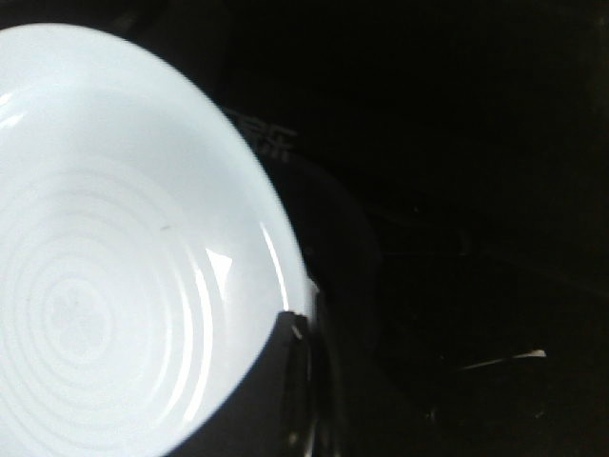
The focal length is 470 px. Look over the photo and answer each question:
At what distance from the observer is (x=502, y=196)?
0.600ft

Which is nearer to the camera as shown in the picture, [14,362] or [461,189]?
[14,362]

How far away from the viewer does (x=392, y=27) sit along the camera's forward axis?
0.195 m

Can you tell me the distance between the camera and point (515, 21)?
7.30 inches

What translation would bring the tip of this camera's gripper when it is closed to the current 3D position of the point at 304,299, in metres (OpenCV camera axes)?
(-0.002, -0.011, 0.005)

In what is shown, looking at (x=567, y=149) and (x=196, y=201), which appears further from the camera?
(x=567, y=149)

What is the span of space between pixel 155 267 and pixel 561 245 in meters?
0.146

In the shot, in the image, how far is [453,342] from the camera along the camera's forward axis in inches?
7.24

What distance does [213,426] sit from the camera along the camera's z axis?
2.71 inches

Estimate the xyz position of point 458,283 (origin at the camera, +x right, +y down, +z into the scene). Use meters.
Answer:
(0.062, 0.026, 0.185)

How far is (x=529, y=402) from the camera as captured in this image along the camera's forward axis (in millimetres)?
176

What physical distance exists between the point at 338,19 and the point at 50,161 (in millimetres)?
126

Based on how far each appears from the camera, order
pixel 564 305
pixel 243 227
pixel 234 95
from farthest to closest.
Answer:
pixel 234 95 > pixel 564 305 > pixel 243 227

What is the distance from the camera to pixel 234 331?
0.456ft

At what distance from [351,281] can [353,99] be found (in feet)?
0.250

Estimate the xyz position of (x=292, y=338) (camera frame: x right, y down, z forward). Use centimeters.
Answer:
(-0.2, 2.5, 9.6)

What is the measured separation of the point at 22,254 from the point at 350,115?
0.131 meters

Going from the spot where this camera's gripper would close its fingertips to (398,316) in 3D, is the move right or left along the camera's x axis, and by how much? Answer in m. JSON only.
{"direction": "right", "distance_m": 0.036}

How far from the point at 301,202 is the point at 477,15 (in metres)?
0.103

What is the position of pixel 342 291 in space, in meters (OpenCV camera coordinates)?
(0.017, 0.031, 0.195)

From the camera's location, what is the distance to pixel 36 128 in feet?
0.492

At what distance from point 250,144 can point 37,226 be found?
0.090 metres

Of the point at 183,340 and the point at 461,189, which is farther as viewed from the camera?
the point at 461,189

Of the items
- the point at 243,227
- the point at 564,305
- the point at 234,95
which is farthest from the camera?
the point at 234,95

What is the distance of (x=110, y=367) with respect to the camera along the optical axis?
5.78 inches

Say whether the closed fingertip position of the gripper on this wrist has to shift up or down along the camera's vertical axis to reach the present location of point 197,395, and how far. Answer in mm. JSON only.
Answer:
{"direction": "down", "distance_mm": 22}

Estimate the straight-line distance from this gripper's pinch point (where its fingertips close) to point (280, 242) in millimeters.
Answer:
30
